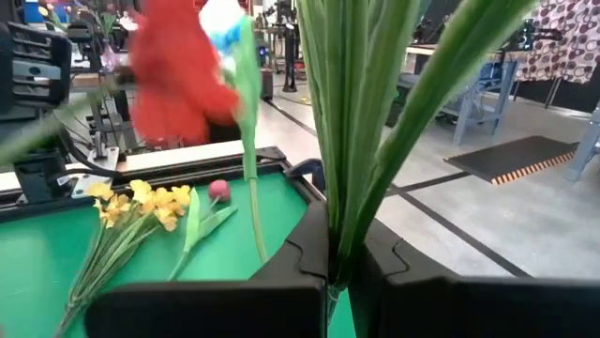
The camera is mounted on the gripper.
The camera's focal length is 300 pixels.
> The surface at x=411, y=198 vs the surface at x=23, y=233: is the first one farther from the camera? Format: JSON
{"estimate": true}
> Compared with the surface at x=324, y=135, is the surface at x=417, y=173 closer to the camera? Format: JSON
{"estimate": false}
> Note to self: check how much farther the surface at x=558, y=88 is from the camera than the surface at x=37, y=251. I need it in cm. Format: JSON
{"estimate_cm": 332.2}
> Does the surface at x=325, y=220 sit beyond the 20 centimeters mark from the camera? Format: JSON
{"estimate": false}
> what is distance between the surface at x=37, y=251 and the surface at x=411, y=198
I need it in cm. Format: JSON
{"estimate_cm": 199.0}
